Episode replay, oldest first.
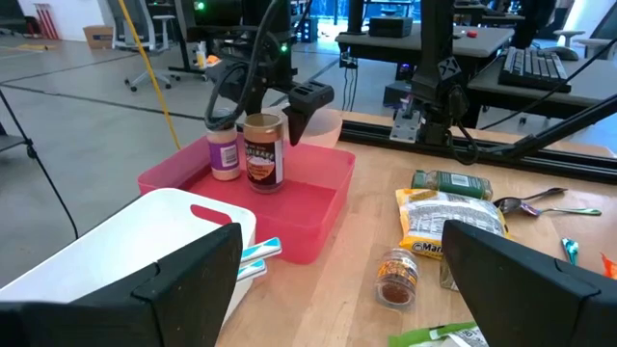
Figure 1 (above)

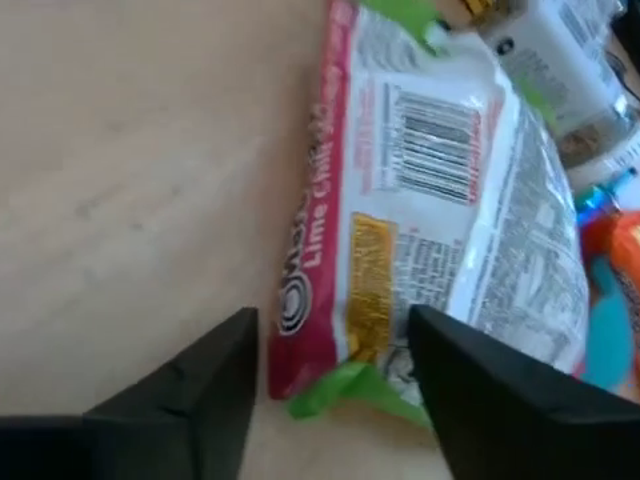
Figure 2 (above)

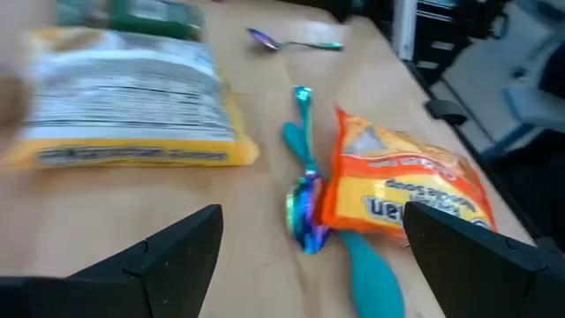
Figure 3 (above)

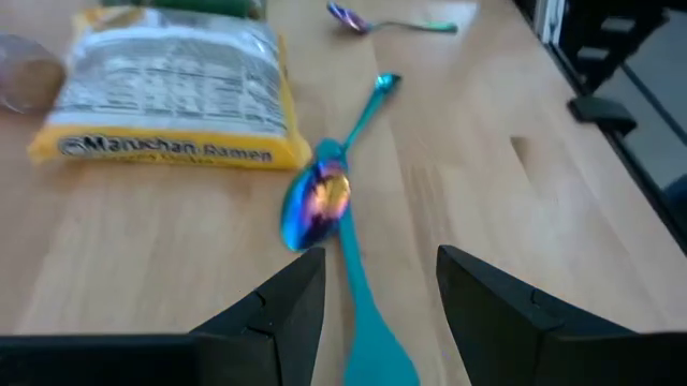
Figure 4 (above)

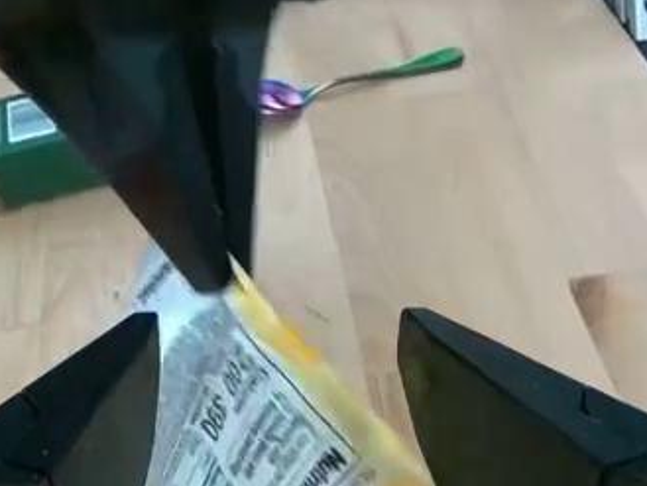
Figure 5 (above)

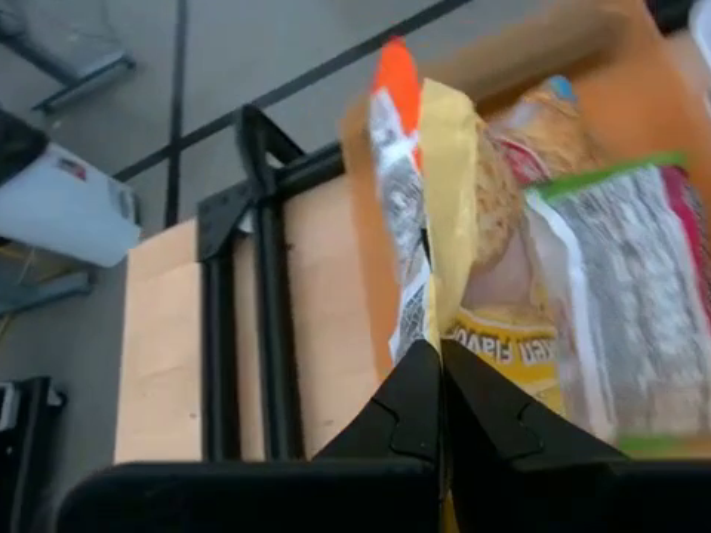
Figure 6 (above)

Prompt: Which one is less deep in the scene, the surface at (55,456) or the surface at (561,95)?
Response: The surface at (561,95)

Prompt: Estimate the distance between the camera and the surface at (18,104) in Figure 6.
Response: Approximately 265 cm

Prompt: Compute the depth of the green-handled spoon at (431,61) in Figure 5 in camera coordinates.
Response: Approximately 37 cm

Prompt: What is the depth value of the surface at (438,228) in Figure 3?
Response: Approximately 9 cm

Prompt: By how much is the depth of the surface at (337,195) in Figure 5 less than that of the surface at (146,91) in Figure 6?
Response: 203 cm

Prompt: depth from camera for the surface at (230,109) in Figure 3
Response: Approximately 22 cm

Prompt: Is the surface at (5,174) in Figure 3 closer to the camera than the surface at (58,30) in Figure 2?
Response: No

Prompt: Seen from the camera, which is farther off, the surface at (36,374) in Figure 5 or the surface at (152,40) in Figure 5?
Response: The surface at (36,374) in Figure 5

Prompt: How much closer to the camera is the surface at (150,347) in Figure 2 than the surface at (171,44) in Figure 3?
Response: 12 cm

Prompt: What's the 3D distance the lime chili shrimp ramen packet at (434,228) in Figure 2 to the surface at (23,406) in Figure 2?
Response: Approximately 9 cm

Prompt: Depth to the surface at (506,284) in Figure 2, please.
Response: Approximately 11 cm

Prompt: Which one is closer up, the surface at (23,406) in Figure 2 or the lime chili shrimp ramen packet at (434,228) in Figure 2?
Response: The surface at (23,406) in Figure 2

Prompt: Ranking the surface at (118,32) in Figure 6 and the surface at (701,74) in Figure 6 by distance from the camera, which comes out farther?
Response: The surface at (118,32) in Figure 6

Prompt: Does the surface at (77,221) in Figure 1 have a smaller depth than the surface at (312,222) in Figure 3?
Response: No

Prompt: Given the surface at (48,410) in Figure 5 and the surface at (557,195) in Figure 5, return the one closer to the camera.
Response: The surface at (48,410) in Figure 5

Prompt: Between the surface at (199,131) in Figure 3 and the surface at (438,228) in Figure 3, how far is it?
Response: Approximately 15 cm

